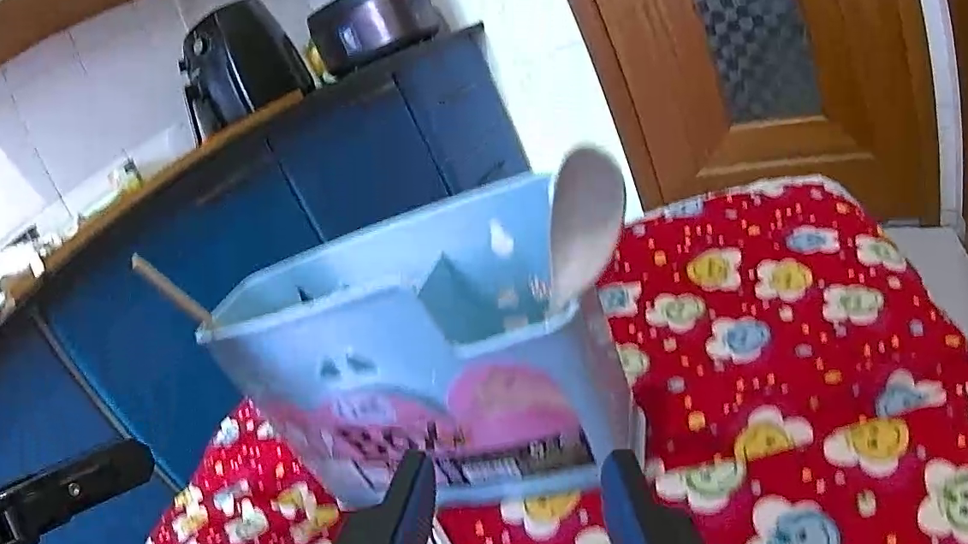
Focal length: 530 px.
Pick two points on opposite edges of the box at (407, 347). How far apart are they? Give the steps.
True span ≈ 14.3 cm
Opposite edges: (365, 229), (464, 503)
Span in the image = √((464 − 365)² + (503 − 229)²) = 291 px
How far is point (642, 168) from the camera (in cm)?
137.4
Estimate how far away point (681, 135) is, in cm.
126.8
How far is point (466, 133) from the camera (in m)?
1.231
